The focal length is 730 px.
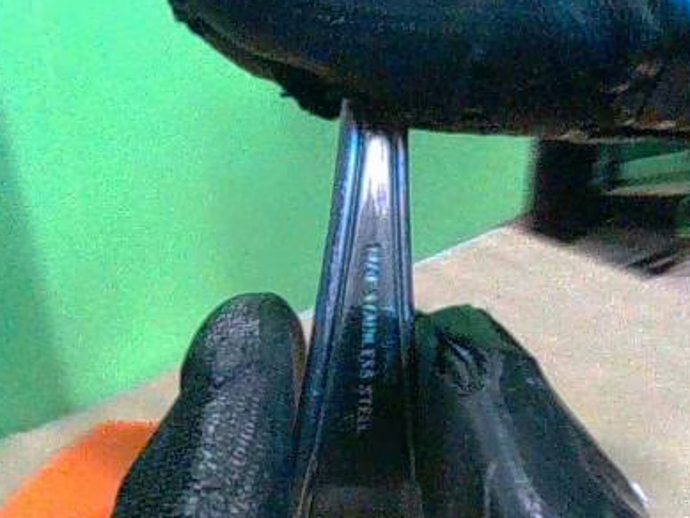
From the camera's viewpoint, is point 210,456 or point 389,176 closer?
point 210,456

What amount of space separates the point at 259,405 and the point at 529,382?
28 mm

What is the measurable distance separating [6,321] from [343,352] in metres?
0.286

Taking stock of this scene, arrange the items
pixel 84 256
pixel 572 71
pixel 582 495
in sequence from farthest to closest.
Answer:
pixel 84 256 → pixel 572 71 → pixel 582 495

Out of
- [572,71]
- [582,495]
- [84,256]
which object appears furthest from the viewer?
[84,256]

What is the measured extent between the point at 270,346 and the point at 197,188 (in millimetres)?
303

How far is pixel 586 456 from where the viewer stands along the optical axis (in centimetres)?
6.6

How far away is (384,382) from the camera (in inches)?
3.56

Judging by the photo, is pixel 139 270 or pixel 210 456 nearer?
pixel 210 456

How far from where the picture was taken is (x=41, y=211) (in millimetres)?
323

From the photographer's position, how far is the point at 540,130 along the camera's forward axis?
90mm

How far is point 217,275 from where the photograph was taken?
0.404 meters

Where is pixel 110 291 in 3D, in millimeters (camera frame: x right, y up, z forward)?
(-120, -17, 361)

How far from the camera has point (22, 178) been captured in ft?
1.022

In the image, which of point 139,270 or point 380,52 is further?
point 139,270

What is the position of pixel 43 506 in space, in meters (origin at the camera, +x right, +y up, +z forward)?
(-0.095, -0.078, 0.217)

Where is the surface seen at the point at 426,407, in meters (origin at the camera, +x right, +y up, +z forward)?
(0.009, -0.017, 0.085)

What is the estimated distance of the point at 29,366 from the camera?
13.51 inches

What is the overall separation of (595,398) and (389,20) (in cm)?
34.2

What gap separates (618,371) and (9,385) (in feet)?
1.055

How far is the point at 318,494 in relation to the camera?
0.293ft

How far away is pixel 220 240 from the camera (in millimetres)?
397

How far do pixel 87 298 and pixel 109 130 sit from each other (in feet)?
0.280
